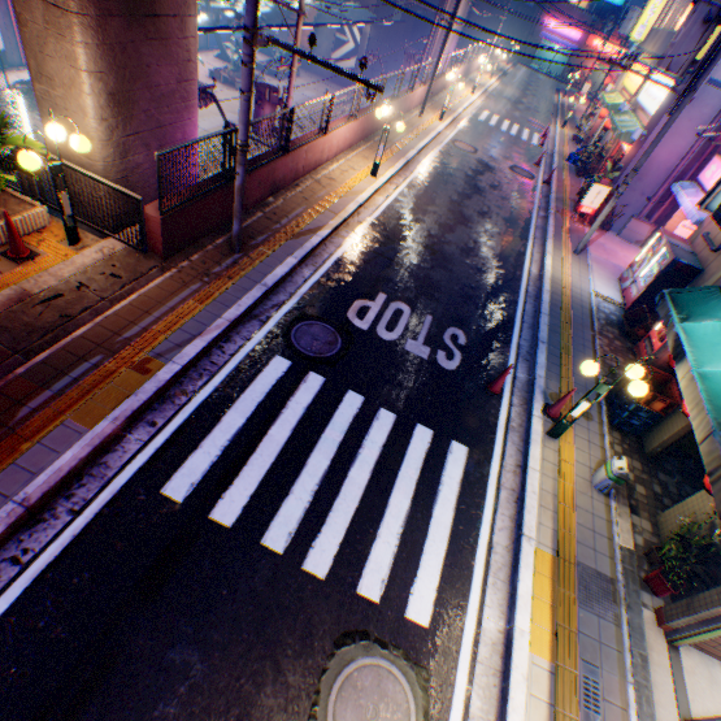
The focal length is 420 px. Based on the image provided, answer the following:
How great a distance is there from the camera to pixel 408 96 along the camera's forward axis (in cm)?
2011

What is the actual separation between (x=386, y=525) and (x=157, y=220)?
6.90 metres

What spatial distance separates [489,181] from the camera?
18.5m

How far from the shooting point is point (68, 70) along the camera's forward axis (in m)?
7.38

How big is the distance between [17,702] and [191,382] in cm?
421

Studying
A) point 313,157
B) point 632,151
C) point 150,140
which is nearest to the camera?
point 150,140

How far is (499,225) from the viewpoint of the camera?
50.6ft

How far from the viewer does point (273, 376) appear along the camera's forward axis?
7.76m

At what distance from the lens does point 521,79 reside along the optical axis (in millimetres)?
44428

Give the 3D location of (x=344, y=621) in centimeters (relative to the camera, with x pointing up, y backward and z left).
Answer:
(-333, -535, 19)

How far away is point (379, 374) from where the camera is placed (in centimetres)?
848

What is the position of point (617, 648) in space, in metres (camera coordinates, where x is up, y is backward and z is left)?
(-4.08, -5.74, -3.65)

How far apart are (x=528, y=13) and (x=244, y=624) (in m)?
70.8

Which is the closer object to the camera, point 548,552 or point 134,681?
point 134,681

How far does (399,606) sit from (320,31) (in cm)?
5126

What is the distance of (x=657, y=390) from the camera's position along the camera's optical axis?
8.88 meters

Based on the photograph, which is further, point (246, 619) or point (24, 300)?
point (24, 300)

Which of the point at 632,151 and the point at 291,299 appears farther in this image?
the point at 632,151

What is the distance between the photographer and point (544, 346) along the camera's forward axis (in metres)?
10.4

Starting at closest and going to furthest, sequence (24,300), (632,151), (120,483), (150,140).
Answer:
1. (120,483)
2. (24,300)
3. (150,140)
4. (632,151)

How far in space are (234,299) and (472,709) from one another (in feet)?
25.0

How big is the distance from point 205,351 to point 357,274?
15.0 feet

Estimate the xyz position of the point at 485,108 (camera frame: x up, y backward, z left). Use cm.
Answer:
(1790, -2897, -890)
